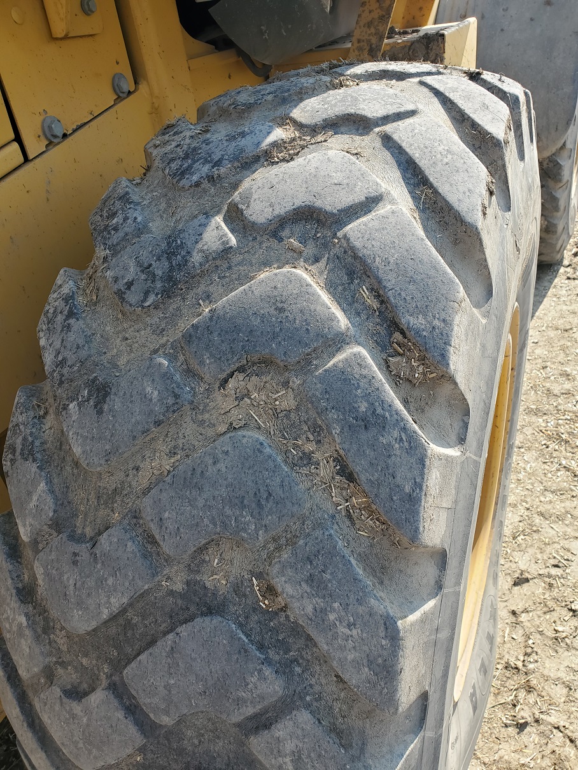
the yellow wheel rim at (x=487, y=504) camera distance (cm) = 144
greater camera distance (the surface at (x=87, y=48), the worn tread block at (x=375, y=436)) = surface at (x=87, y=48)
